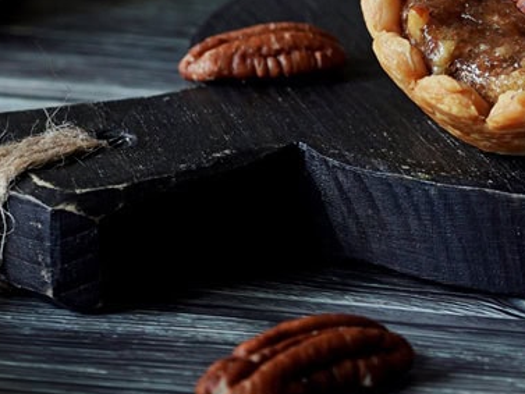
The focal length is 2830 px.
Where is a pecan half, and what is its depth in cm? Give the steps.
Pixel: (307, 366)
Opposite edges: (195, 389), (408, 345)
Size in the image = √((408 - 195)² + (389 - 345)²) = 217 px
Actual size ≈ 3.5 cm
Depth = focal length · actual size / size in the image = 2830 · 3.5 / 217 = 45.6 cm
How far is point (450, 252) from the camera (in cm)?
48.3
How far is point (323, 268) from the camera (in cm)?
49.2
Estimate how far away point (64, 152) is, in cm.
48.9
